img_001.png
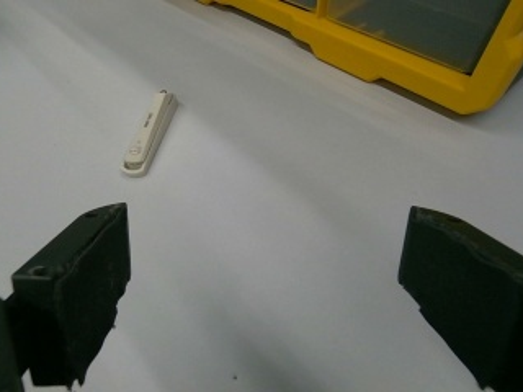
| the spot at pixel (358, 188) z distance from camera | 20 cm. |
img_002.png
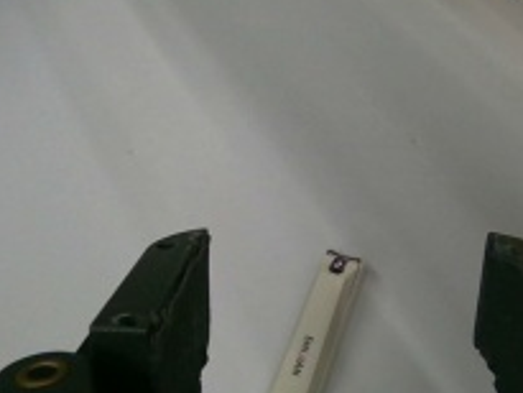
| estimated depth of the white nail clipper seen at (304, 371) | 16 cm. |
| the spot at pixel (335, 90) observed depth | 21 cm. |
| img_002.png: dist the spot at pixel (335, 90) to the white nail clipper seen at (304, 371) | 11 cm. |
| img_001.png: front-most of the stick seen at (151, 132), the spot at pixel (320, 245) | The spot at pixel (320, 245). |
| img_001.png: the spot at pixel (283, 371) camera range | 14 cm. |
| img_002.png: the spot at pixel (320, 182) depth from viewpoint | 20 cm. |
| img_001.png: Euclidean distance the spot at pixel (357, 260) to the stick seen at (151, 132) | 14 cm. |
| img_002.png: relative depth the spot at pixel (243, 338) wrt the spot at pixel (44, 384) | 11 cm. |
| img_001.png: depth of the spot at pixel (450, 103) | 23 cm. |
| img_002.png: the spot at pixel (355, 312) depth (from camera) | 17 cm. |
